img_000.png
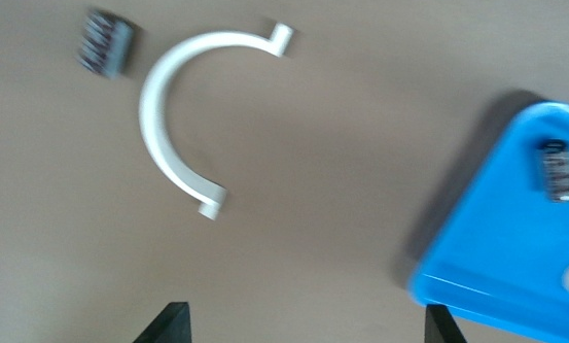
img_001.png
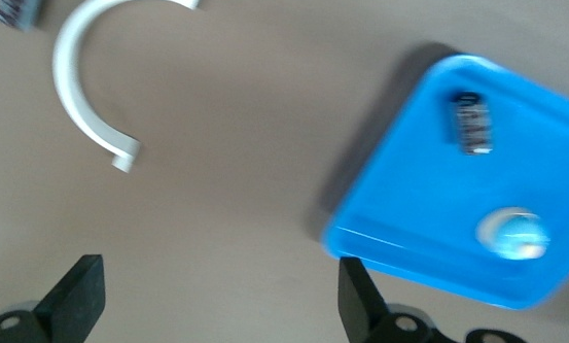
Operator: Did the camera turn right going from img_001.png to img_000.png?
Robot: no
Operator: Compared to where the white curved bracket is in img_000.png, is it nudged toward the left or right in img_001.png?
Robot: left
